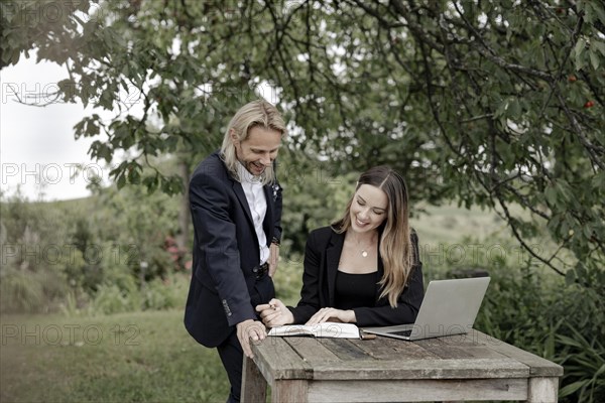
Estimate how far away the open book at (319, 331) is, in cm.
314.8
